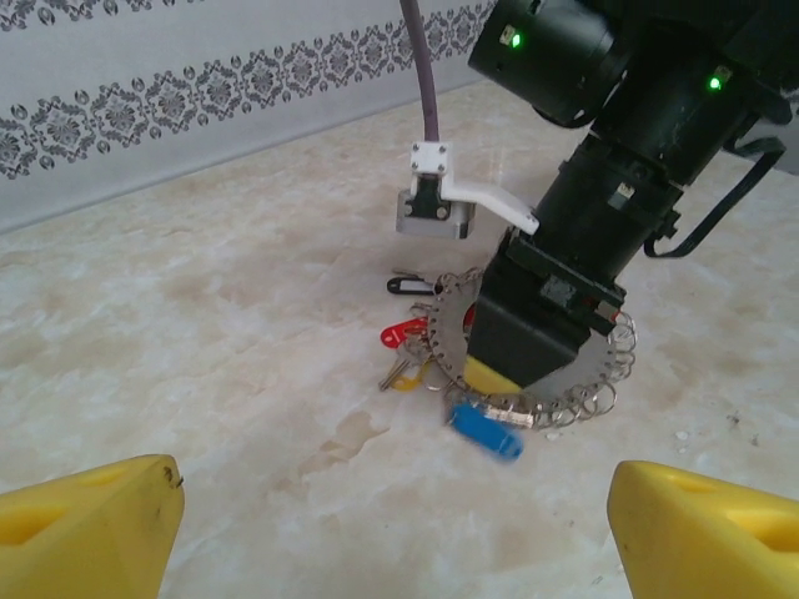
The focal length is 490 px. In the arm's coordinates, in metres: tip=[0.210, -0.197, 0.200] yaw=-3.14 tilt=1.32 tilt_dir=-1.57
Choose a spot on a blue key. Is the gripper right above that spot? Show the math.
Blue key: pixel (485, 431)
Where the gripper would land: below the image
Error right in the image ≈ 0.055 m
Error up in the image ≈ 0.131 m
Image right, in the arm's axes = (cos(yaw), sin(yaw)) = (cos(-3.14), sin(-3.14)) = (-1.000, -0.002)
Image up, in the arm's axes = (-sin(yaw), cos(yaw)) = (0.002, -1.000)
Move = error right × image right + error up × image up = 0.055 × (-1.000, -0.002) + 0.131 × (0.002, -1.000) = (-0.055, -0.131) m
Goal = tip + move = (0.210, -0.197) + (-0.055, -0.131) = (0.155, -0.328) m
Distance to move = √((-0.055)² + (-0.131)²) = 0.142 m
Lined up (within 0.02 m)? 0.142 ≥ 0.02, so no
